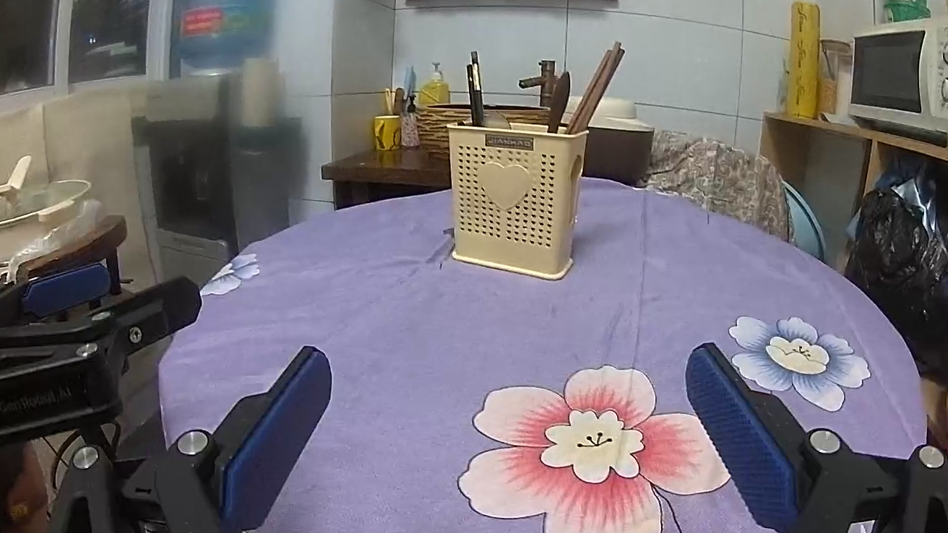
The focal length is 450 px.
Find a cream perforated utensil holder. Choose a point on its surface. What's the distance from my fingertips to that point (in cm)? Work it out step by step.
Where the fingertips would meet: at (511, 344), depth ≈ 12.9 cm
Cream perforated utensil holder: at (514, 180), depth ≈ 45.0 cm
Ahead = object depth - fingertip depth = 45.0 - 12.9 = 32.1 cm
Right of the fingertips ≈ 0.5 cm
Down from the fingertips ≈ -7.9 cm
Straight-line distance = √(ahead² + right² + down²) = √(32.1² + 0.5² + (-7.9)²) = 33.1 cm
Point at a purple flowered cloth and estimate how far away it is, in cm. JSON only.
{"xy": [506, 500], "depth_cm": 20.0}
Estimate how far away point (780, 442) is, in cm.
6.6
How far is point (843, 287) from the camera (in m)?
0.43
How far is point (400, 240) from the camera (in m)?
0.55
